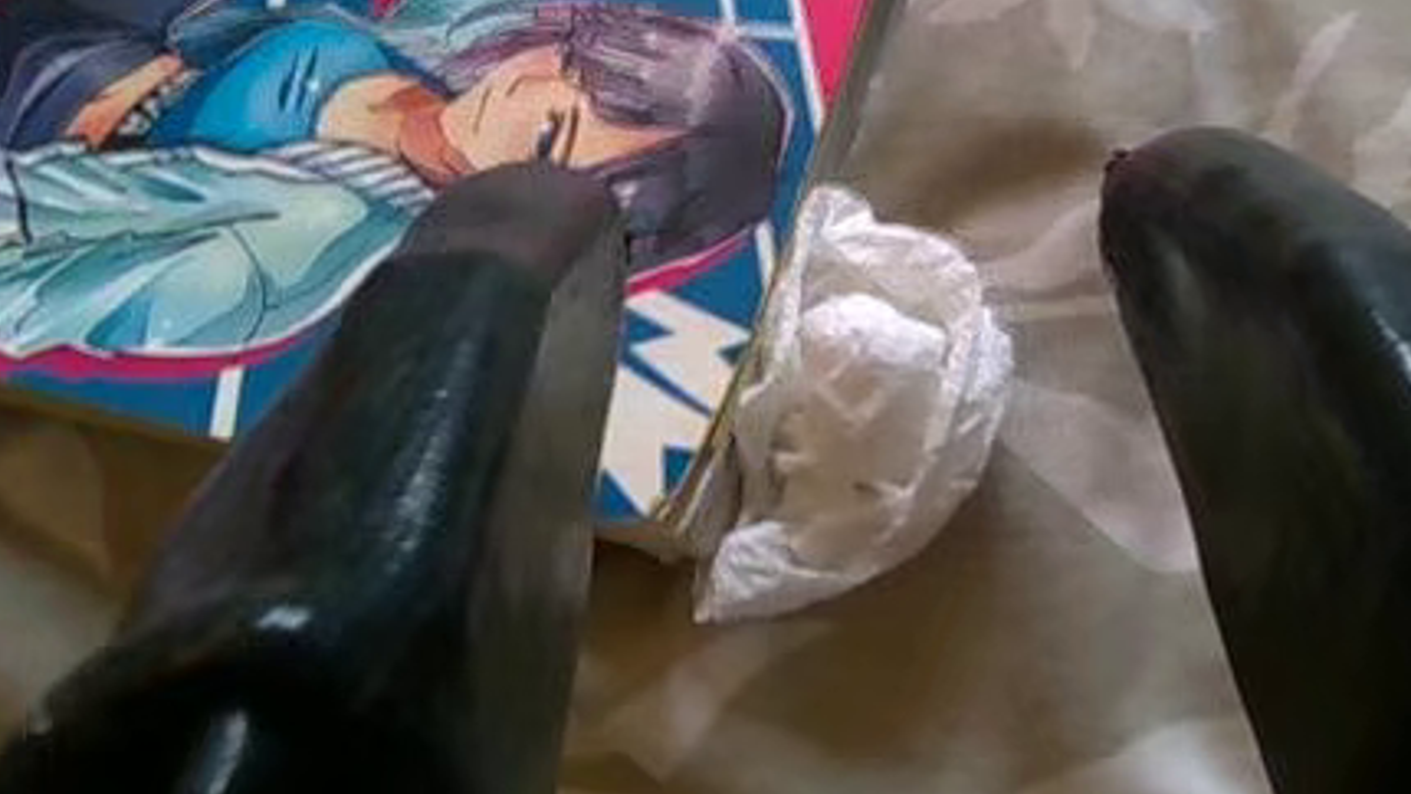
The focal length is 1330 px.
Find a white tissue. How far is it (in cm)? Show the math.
Pixel: (871, 408)
Edge pixels: (805, 606), (925, 234)
Apparent size = √((925 − 805)² + (606 − 234)²) = 391 px
True size ≈ 5.0 cm
Distance = focal length × true size ÷ apparent size = 1330 × 5.0 ÷ 391 = 17.0 cm
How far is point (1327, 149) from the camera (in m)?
0.188
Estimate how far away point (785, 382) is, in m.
0.162
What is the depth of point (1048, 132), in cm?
18.8
